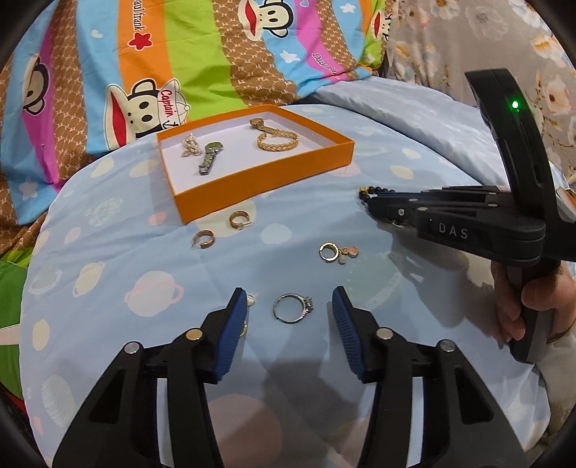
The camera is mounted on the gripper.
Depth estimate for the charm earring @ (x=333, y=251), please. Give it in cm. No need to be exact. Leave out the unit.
16
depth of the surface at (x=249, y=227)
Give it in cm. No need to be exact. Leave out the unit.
18
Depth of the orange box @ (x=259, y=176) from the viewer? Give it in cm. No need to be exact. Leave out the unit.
20
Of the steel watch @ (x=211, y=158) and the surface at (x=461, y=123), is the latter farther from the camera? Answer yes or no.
yes
